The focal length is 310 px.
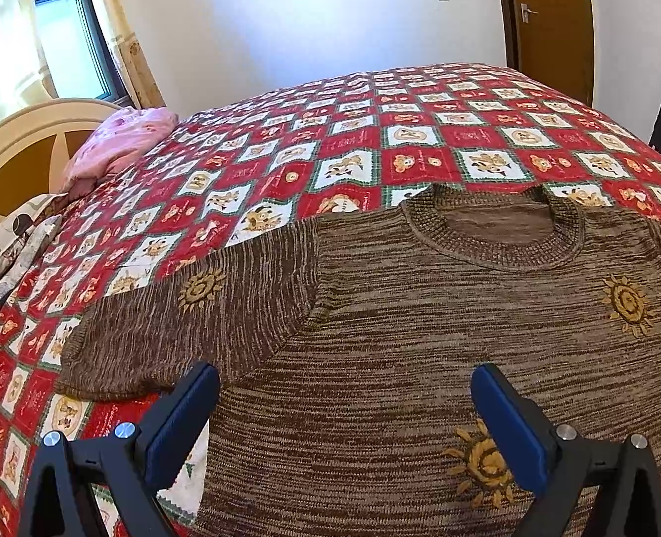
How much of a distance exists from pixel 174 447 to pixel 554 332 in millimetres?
211

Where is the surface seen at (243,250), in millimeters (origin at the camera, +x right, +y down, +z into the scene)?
(-87, -18, 295)

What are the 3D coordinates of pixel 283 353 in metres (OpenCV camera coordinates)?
(-0.032, 0.056, 0.195)

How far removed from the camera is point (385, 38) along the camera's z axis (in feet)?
5.256

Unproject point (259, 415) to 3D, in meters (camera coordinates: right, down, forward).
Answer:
(-0.045, 0.090, 0.167)

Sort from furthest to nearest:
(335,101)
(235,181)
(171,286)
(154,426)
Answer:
(335,101), (235,181), (171,286), (154,426)

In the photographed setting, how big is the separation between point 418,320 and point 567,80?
105.01 inches

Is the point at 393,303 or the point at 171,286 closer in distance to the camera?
the point at 393,303

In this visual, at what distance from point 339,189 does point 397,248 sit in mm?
132

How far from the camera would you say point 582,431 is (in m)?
0.108

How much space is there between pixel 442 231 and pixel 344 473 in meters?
0.201

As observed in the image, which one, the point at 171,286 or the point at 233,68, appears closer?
the point at 171,286

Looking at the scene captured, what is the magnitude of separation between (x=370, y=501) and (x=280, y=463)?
0.054 m

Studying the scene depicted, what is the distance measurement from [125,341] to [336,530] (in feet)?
0.845

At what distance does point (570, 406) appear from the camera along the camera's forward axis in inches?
4.76

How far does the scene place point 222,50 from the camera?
5.363 ft

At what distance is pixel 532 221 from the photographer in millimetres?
232

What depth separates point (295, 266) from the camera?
258 mm

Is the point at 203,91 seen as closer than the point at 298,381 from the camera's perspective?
No

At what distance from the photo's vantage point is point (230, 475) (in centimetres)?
14.2

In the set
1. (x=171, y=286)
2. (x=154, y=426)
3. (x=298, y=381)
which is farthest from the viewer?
(x=171, y=286)

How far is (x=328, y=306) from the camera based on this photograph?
0.703 feet

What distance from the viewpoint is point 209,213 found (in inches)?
15.92
